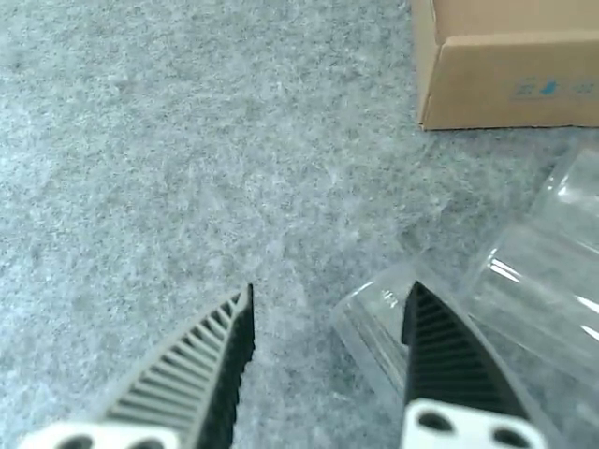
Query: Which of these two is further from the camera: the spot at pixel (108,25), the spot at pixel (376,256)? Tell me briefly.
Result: The spot at pixel (108,25), I'd say.
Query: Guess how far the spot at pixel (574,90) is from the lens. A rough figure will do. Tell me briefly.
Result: Estimated at 17 centimeters.
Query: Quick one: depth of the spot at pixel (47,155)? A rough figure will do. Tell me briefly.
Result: I'd estimate 22 centimeters.
